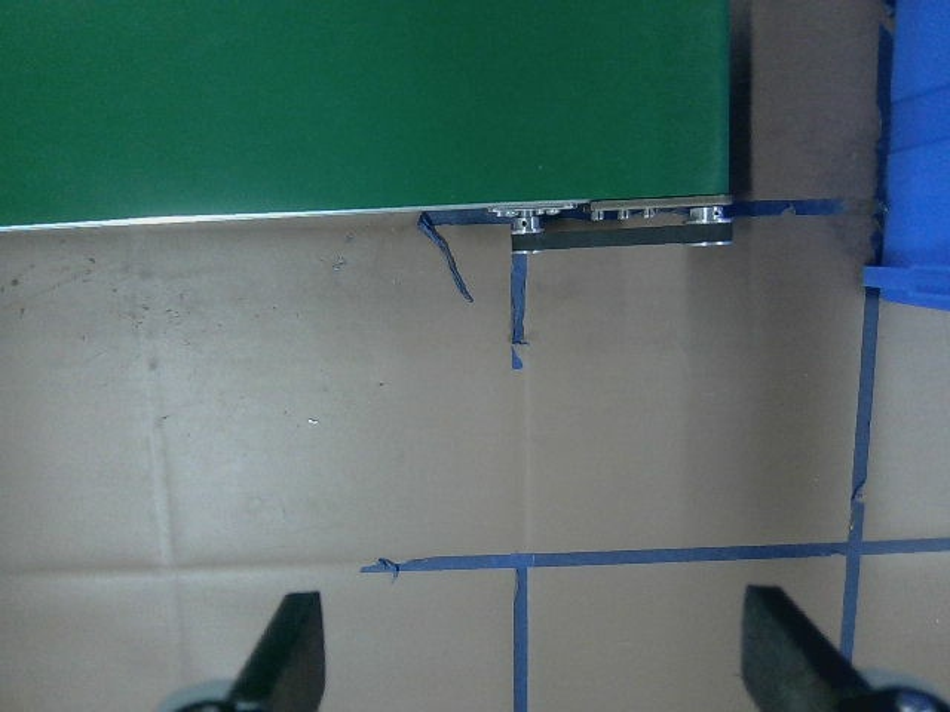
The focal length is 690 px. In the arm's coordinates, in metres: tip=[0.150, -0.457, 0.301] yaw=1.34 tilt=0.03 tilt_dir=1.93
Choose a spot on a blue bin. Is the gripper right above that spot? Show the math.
Blue bin: at (912, 275)
Spot straight below the gripper: (485, 398)
Gap right in the picture ≈ 0.253 m
Gap up in the picture ≈ 0.078 m
Picture right, in the arm's axes = (cos(yaw), sin(yaw)) = (cos(1.34), sin(1.34)) = (0.229, 0.973)
Picture up, in the arm's axes = (-sin(yaw), cos(yaw)) = (-0.973, 0.229)
Move = gap right · picture right + gap up · picture up = 0.253 · (0.229, 0.973) + 0.078 · (-0.973, 0.229) = (-0.018, 0.264) m
New position = tip + move = (0.150, -0.457) + (-0.018, 0.264) = (0.132, -0.193) m
Length of the move = √((-0.018)² + 0.264²) = 0.265 m
Lined up (within 0.02 m)? 0.265 ≥ 0.02, so no
